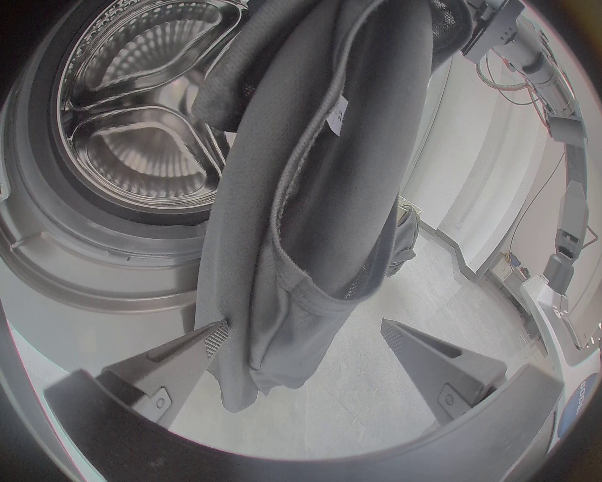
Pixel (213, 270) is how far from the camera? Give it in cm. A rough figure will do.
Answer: 9 centimetres.
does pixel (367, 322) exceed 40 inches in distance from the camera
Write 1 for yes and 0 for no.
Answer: 0
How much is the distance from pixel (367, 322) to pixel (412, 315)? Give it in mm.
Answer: 267 millimetres.
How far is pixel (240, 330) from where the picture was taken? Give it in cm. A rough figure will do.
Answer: 10 centimetres.
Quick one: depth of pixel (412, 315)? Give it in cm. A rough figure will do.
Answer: 58 centimetres.
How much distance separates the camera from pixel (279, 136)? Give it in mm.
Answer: 61 millimetres.
